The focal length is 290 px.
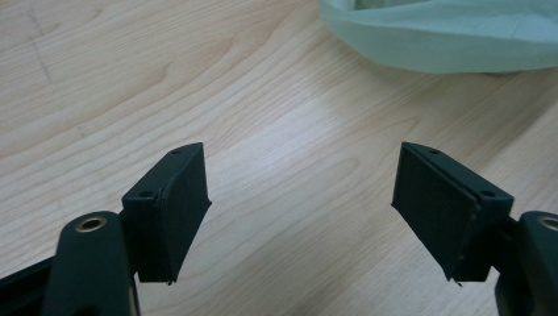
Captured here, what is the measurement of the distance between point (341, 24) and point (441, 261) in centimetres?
15.8

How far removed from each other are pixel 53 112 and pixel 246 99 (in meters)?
0.12

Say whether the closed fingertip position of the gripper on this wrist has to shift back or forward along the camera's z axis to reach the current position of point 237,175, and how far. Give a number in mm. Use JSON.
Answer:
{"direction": "forward", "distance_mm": 35}

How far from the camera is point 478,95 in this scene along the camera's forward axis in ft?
0.59

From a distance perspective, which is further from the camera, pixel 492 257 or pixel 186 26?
pixel 186 26

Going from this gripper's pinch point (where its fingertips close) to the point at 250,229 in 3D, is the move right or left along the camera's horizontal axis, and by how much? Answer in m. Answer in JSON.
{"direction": "left", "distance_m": 0.023}

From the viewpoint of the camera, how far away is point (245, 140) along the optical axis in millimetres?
160

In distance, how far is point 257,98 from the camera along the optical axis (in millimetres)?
177

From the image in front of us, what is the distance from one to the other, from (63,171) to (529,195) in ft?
0.79

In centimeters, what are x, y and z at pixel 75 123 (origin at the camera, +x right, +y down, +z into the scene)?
(-12.0, -2.1, 16.7)

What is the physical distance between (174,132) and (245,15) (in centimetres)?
12.1

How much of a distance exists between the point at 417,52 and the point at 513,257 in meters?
0.14

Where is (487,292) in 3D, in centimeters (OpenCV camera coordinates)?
(8.9, 5.7, 12.0)

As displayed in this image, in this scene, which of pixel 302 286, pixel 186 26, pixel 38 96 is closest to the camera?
pixel 302 286

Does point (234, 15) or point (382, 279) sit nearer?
point (382, 279)

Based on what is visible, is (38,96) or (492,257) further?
(38,96)

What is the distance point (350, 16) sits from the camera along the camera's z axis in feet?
0.59

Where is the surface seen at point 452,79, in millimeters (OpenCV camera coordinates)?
(114, -52, 186)

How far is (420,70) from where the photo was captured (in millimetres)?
180

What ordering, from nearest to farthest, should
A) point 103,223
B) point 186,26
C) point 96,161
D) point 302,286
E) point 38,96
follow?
point 103,223 < point 302,286 < point 96,161 < point 38,96 < point 186,26

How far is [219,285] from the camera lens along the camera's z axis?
0.12 meters

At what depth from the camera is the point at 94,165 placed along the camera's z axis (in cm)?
15.2

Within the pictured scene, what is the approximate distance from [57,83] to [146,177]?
0.523 feet

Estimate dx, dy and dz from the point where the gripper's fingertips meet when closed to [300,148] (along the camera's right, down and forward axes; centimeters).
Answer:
(0.2, -1.3, 4.4)

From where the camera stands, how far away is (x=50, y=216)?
0.14 m

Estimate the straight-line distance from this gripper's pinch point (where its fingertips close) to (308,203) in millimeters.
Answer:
31

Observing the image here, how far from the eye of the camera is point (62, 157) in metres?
0.15
